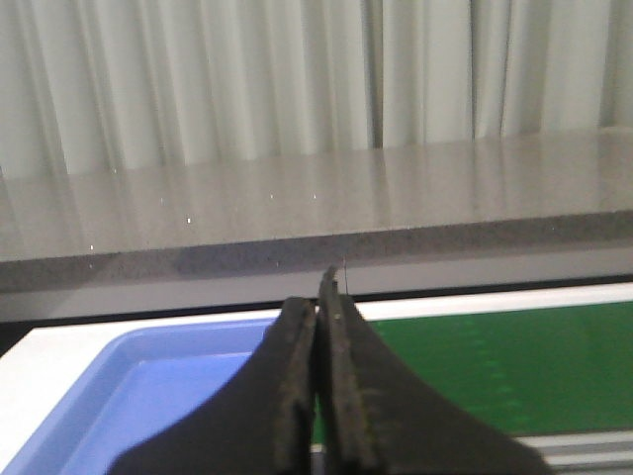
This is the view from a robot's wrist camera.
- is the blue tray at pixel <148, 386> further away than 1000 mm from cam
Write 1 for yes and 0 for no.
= 0
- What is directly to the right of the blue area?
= A flat green surface.
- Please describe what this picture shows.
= A dark, blurry gripper points towards a blue tray-like area beside a flat green surface, with a speckled grey-brown ledge and pale pleated curtains or panels behind.
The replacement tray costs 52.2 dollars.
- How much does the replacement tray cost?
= The replacement tray costs 52.2 dollars.
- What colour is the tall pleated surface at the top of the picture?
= It is a pale grey or off-white.
